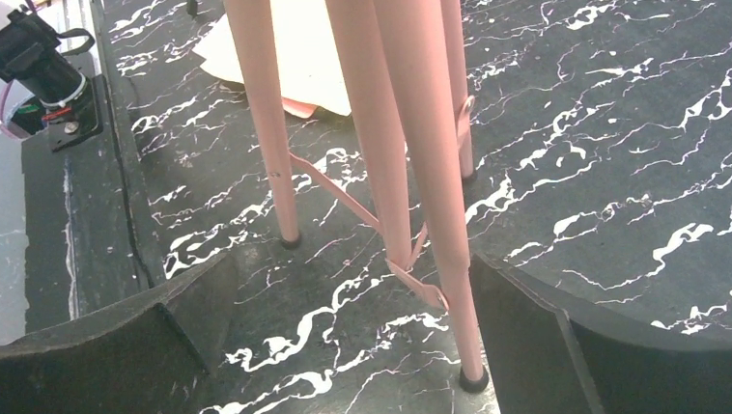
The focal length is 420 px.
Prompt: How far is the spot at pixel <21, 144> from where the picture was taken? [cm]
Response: 55.5 cm

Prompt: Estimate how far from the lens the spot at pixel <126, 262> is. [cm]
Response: 42.7 cm

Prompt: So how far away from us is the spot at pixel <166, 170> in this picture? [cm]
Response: 47.7 cm

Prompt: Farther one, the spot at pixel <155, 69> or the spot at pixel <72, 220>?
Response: The spot at pixel <155, 69>

